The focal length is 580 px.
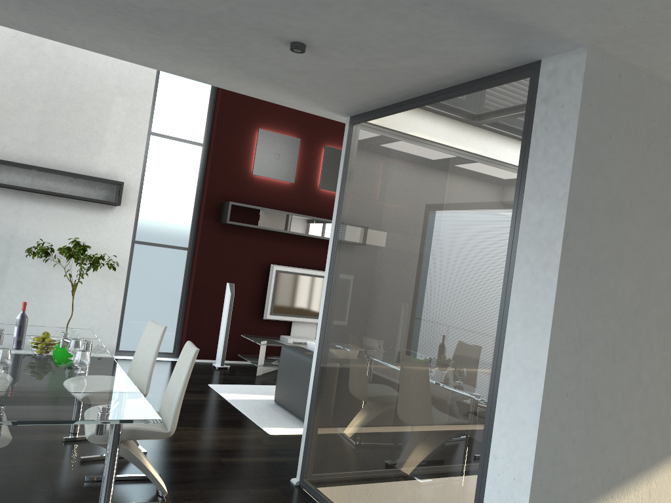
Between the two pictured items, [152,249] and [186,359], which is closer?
[186,359]

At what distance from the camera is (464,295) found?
2.98 metres

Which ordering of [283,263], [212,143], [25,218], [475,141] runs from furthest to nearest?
[283,263]
[212,143]
[25,218]
[475,141]

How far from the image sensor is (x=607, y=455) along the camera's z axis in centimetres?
272

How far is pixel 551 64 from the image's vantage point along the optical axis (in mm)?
2683

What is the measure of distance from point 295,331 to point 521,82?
652 cm

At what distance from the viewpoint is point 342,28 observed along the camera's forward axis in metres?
2.70

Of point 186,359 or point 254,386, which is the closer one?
point 186,359

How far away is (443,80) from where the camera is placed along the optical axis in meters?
3.21

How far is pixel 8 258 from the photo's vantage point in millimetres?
6970

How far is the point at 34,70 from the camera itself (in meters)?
7.01

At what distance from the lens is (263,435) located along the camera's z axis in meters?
5.24

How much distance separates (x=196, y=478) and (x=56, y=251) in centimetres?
434

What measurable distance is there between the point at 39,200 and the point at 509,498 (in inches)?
258

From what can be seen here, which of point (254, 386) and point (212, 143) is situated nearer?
point (254, 386)

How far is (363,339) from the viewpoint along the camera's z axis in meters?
3.73

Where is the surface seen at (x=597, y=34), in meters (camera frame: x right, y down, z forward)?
(1.08, -0.90, 2.40)

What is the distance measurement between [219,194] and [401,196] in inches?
201

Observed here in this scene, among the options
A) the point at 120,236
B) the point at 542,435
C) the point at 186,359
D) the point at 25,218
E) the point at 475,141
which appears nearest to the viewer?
the point at 542,435

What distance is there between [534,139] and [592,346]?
0.99 m

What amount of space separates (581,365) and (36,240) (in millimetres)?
6591

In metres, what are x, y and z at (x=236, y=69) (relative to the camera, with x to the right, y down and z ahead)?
(-0.60, -1.10, 3.53)

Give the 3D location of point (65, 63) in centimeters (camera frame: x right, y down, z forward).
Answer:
(-333, -232, 718)
